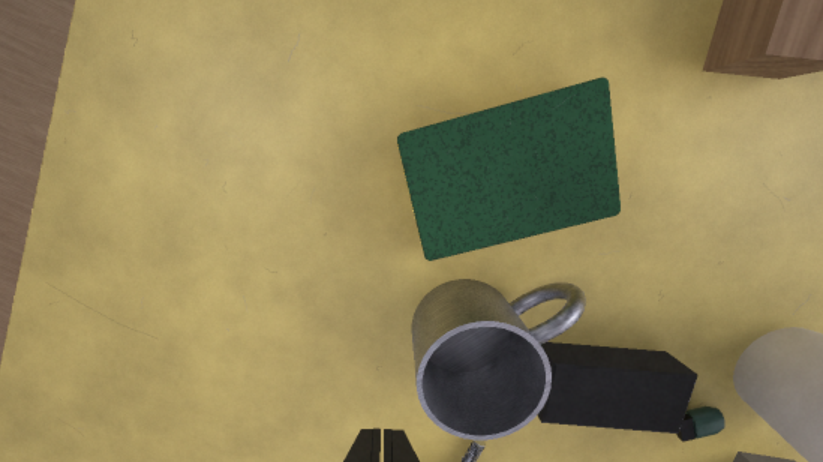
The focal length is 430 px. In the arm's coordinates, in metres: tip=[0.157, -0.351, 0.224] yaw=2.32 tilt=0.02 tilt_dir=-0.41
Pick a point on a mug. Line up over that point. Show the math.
Mug: at (486, 362)
Going straight down, the gripper lands at: (389, 281)
Offset right in the image ≈ 0.069 m
Offset up in the image ≈ -0.056 m
Image right, in the arm's axes = (cos(yaw), sin(yaw)) = (cos(2.32), sin(2.32)) = (-0.681, 0.732)
Image up, in the arm's axes = (-sin(yaw), cos(yaw)) = (-0.732, -0.681)
Move = offset right * image right + offset up * image up = 0.069 * (-0.681, 0.732) + (-0.056) * (-0.732, -0.681) = (-0.006, 0.089) m
Goal = tip + move = (0.157, -0.351) + (-0.006, 0.089) = (0.151, -0.262) m
Length of the move = sqrt((-0.006)^2 + 0.089^2) = 0.089 m
Lined up already (within 0.02 m)? 0.089 >= 0.02, so no
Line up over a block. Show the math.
Block: at (616, 387)
Going straight down, the gripper lands at: (389, 281)
Offset right in the image ≈ 0.144 m
Offset up in the image ≈ -0.055 m
Image right, in the arm's axes = (cos(yaw), sin(yaw)) = (cos(2.32), sin(2.32)) = (-0.681, 0.732)
Image up, in the arm's axes = (-sin(yaw), cos(yaw)) = (-0.732, -0.681)
Move = offset right * image right + offset up * image up = 0.144 * (-0.681, 0.732) + (-0.055) * (-0.732, -0.681) = (-0.058, 0.143) m
Goal = tip + move = (0.157, -0.351) + (-0.058, 0.143) = (0.099, -0.208) m
Length of the move = sqrt((-0.058)^2 + 0.143^2) = 0.154 m
Lined up already (within 0.02 m)? 0.154 >= 0.02, so no
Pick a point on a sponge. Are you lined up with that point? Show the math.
Sponge: at (513, 170)
Going straight down, the gripper lands at: (389, 281)
Offset right in the image ≈ 0.066 m
Offset up in the image ≈ 0.075 m
Image right, in the arm's axes = (cos(yaw), sin(yaw)) = (cos(2.32), sin(2.32)) = (-0.681, 0.732)
Image up, in the arm's axes = (-sin(yaw), cos(yaw)) = (-0.732, -0.681)
Move = offset right * image right + offset up * image up = 0.066 * (-0.681, 0.732) + 0.075 * (-0.732, -0.681) = (-0.100, -0.003) m
Goal = tip + move = (0.157, -0.351) + (-0.100, -0.003) = (0.057, -0.354) m
Length of the move = sqrt((-0.100)^2 + (-0.003)^2) = 0.100 m
Lined up (within 0.02 m)? 0.100 >= 0.02, so no
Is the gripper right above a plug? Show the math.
Plug: at (700, 423)
Going straight down, the gripper lands at: (389, 281)
Offset right in the image ≈ 0.219 m
Offset up in the image ≈ -0.093 m
Image right, in the arm's axes = (cos(yaw), sin(yaw)) = (cos(2.32), sin(2.32)) = (-0.681, 0.732)
Image up, in the arm's axes = (-sin(yaw), cos(yaw)) = (-0.732, -0.681)
Move = offset right * image right + offset up * image up = 0.219 * (-0.681, 0.732) + (-0.093) * (-0.732, -0.681) = (-0.081, 0.224) m
Goal = tip + move = (0.157, -0.351) + (-0.081, 0.224) = (0.076, -0.127) m
Length of the move = sqrt((-0.081)^2 + 0.224^2) = 0.238 m
Lined up (within 0.02 m)? 0.238 >= 0.02, so no
